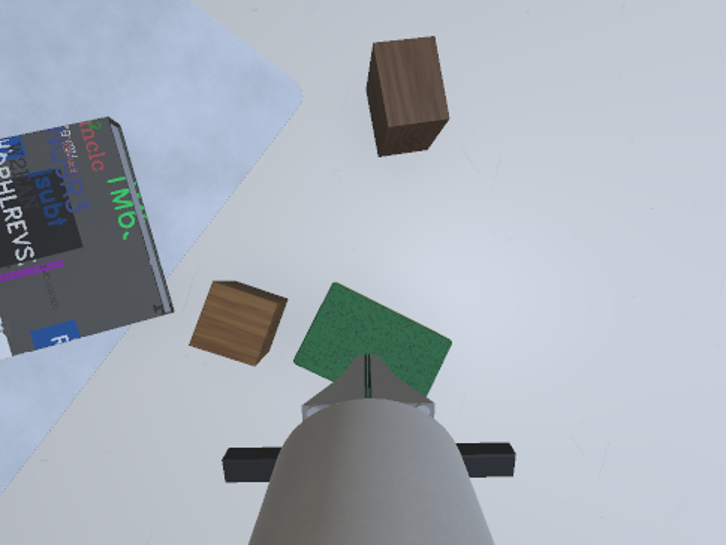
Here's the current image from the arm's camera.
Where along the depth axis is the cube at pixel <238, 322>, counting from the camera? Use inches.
7.4 inches

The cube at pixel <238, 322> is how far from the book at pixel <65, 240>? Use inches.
5.4 inches

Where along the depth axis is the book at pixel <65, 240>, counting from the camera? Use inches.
8.1 inches

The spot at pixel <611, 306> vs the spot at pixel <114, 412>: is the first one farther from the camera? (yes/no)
yes

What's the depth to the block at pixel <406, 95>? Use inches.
7.6 inches

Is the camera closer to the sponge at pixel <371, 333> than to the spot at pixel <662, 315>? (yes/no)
yes

